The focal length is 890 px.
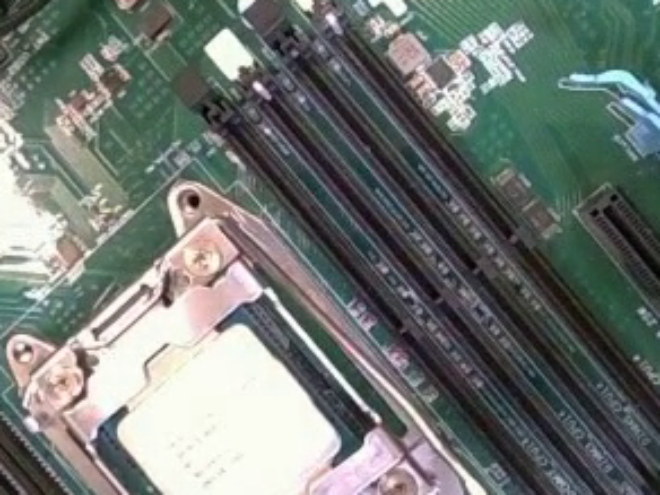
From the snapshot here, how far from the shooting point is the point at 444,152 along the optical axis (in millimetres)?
200

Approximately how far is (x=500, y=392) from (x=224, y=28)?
0.334 ft

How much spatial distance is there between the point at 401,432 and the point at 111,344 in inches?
2.78

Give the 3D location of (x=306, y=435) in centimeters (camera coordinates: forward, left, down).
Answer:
(20.1, 0.5, 4.3)

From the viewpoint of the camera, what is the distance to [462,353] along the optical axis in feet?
0.666

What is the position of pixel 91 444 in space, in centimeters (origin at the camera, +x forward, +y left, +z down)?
(20.8, 5.8, 4.7)

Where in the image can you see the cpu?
(220, 435)

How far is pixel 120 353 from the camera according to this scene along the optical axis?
0.205 m

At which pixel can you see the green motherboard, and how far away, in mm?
(68, 202), 210 mm

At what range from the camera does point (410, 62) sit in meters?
0.202

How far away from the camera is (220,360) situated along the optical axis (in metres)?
0.202

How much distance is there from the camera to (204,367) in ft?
0.663

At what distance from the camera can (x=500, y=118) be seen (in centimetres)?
20.3

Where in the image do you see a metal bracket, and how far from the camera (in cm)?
(396, 473), 20.1 cm

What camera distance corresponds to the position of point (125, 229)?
0.209m

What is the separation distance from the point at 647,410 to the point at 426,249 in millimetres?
60

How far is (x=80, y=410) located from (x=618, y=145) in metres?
0.134
